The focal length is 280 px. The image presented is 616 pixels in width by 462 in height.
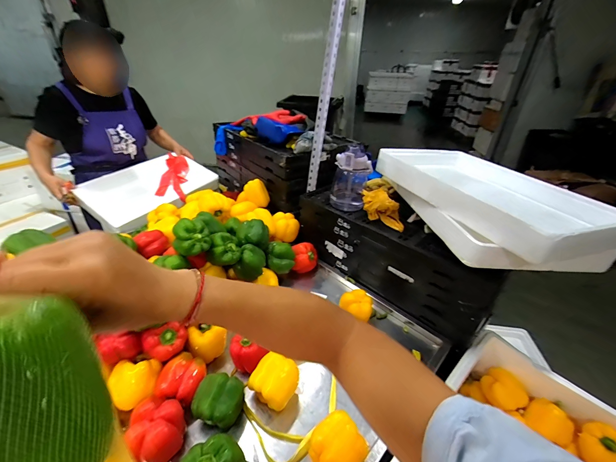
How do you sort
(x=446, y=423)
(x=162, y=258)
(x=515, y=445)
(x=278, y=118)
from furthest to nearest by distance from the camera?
(x=278, y=118)
(x=162, y=258)
(x=446, y=423)
(x=515, y=445)

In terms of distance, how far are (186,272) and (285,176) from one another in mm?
734

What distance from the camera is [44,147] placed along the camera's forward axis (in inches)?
49.07

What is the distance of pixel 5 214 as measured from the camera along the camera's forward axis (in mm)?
2053

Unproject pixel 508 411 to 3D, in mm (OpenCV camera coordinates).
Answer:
(496, 445, 702)

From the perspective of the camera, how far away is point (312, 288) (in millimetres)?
918

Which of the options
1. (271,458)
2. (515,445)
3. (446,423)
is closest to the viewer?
(515,445)

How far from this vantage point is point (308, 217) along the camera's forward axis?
96.4 centimetres

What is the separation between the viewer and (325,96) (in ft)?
2.96

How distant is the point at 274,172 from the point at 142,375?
0.69 metres

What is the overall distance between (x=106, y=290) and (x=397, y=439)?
250 millimetres

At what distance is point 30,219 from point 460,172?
2533 millimetres

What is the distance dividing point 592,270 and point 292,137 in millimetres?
938

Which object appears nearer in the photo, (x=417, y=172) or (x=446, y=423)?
(x=446, y=423)

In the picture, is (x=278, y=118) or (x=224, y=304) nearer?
(x=224, y=304)

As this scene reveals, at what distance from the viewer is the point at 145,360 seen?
0.59 meters

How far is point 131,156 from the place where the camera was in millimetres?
1452

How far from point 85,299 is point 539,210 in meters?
0.99

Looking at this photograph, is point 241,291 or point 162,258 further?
point 162,258

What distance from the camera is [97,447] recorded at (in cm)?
14.6

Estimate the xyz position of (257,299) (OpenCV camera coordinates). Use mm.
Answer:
(-48, 65, 272)

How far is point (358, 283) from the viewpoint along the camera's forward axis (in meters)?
0.91

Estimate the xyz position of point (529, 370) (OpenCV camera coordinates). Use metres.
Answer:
(0.548, 0.345, 0.705)
